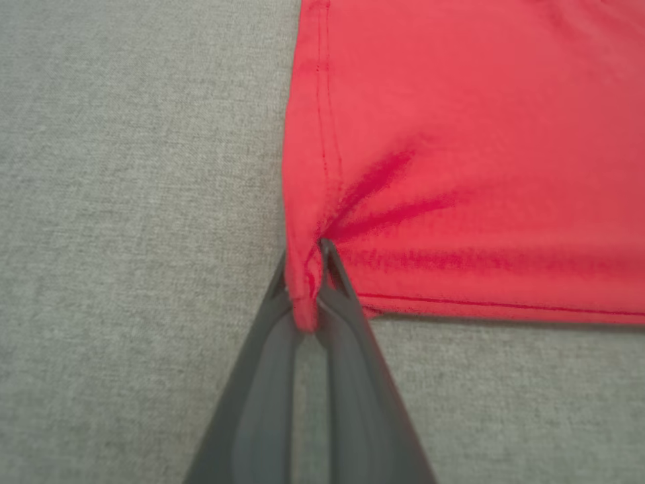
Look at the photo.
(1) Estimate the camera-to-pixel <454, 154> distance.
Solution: around 0.140 m
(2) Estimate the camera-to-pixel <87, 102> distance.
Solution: around 0.132 m
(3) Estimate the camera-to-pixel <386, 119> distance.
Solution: around 0.146 m
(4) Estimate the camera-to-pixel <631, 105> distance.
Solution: around 0.170 m
